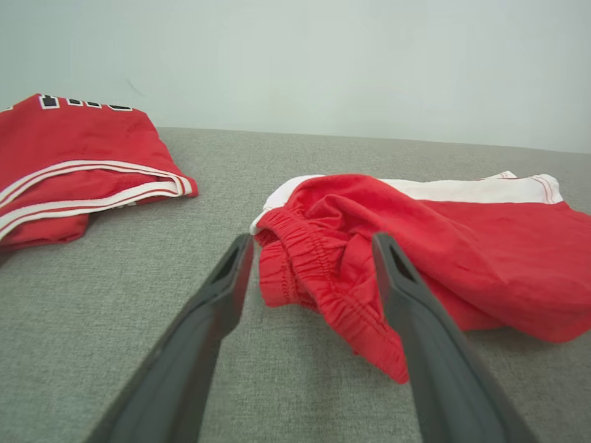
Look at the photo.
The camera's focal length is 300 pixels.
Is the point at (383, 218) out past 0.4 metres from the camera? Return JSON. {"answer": false}
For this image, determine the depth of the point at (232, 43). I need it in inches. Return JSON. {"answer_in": 19.7}
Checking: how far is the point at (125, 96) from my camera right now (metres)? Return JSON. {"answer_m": 0.543}
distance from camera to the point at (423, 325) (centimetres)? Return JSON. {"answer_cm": 7.0}
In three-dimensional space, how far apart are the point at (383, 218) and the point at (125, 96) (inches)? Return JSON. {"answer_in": 22.2}
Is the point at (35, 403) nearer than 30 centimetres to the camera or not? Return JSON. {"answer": true}
